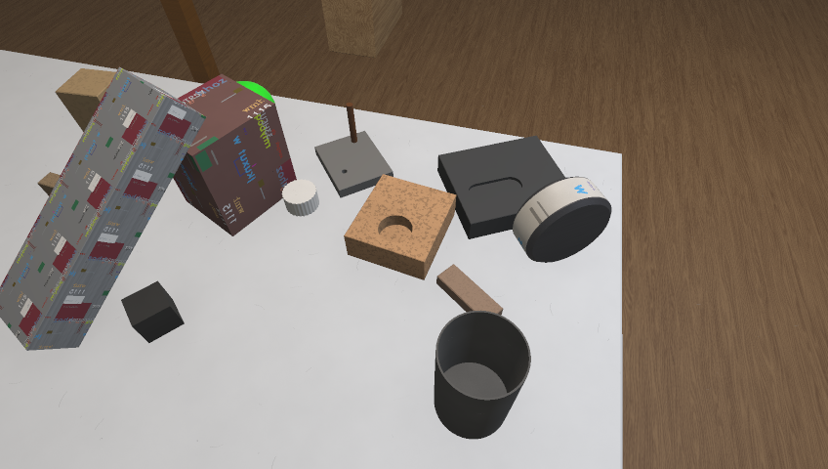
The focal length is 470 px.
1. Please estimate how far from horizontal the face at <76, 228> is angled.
35°
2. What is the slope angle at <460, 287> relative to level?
1°
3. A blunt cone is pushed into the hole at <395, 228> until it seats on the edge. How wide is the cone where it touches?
33 mm
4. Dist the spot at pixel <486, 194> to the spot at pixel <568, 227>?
101 mm
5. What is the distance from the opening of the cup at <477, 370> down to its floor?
82 mm
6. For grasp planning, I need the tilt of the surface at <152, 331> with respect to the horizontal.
90°
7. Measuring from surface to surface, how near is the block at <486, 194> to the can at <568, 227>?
14 mm
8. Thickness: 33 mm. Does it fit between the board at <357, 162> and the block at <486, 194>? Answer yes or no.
yes
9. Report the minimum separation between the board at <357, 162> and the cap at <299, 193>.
22 mm
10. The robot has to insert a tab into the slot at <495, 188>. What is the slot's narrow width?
23 mm
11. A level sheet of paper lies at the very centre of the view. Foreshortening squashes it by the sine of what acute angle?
52°
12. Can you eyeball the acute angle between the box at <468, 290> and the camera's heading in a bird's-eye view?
40°
